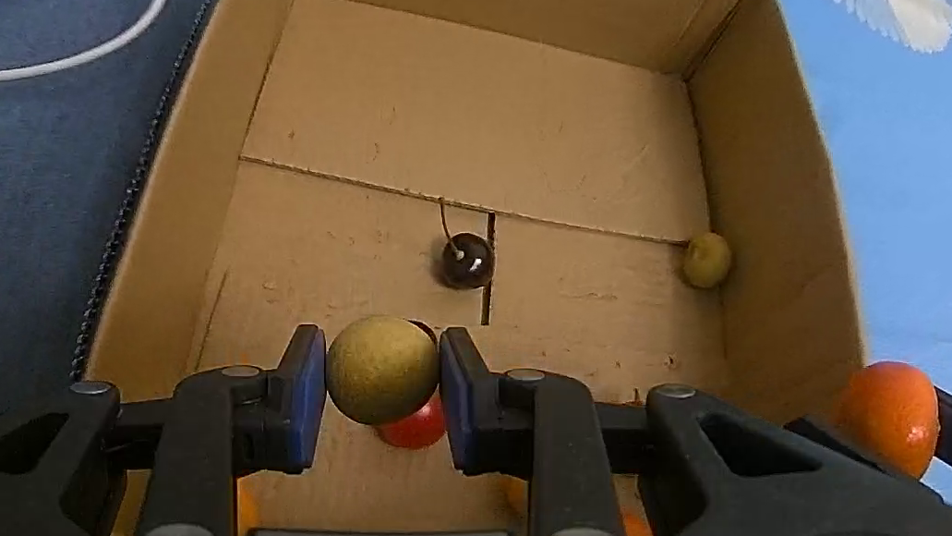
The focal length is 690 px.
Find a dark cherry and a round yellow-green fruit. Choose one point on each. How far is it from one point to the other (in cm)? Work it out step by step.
Dark cherry: at (465, 261), depth ≈ 32.0 cm
Round yellow-green fruit: at (381, 368), depth ≈ 12.9 cm
Gap in the image plane ≈ 3.8 cm
Depth gap = 32.0 - 12.9 = 19.1 cm
Total distance = √(gap in the image plane² + depth gap²) = √(3.8² + 19.1²) = 19.5 cm
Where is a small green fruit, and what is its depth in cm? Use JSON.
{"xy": [706, 258], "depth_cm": 33.1}
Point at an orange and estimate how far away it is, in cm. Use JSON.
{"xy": [885, 413], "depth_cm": 13.3}
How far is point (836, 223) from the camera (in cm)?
25.7
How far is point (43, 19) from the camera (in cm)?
23.5
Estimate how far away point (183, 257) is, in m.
0.268
